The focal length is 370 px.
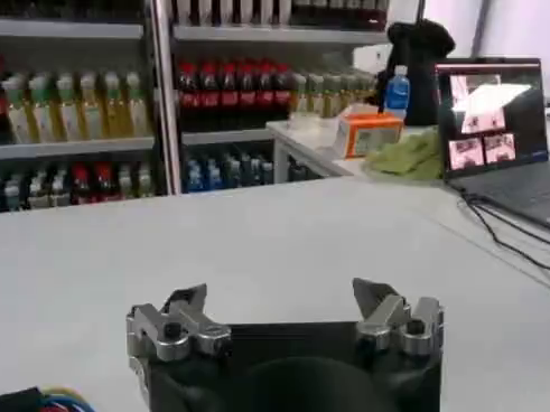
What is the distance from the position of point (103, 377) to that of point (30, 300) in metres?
0.152

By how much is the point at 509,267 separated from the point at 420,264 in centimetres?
11.5

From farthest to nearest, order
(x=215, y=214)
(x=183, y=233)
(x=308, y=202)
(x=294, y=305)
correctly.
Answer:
1. (x=308, y=202)
2. (x=215, y=214)
3. (x=183, y=233)
4. (x=294, y=305)

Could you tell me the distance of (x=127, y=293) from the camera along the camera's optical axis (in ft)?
1.315

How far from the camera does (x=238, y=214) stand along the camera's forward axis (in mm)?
595

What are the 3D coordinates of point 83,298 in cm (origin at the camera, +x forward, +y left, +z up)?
(39.3, 20.5, -9.9)

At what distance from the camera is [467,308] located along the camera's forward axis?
394 millimetres

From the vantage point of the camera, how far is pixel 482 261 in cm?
48.3

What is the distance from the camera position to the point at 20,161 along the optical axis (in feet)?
4.609

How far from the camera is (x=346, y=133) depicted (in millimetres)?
898

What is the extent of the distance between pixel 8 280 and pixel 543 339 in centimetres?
56.9

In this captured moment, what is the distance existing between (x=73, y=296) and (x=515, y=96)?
934mm

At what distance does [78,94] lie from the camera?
124.3 centimetres

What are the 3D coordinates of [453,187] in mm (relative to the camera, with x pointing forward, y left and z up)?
(726, -349, 36)

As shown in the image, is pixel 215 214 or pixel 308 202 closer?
pixel 215 214

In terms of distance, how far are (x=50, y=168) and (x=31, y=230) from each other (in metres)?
1.056

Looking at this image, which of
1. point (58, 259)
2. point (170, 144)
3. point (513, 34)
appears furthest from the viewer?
point (513, 34)

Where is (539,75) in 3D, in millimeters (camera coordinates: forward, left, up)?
(862, -615, 303)

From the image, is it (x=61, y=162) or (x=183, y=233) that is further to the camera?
(x=61, y=162)

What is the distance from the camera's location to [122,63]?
152.4 cm

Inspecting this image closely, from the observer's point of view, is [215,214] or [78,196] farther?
[78,196]

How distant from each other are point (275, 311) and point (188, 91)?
1.123 meters

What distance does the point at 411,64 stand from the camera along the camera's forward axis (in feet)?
4.195
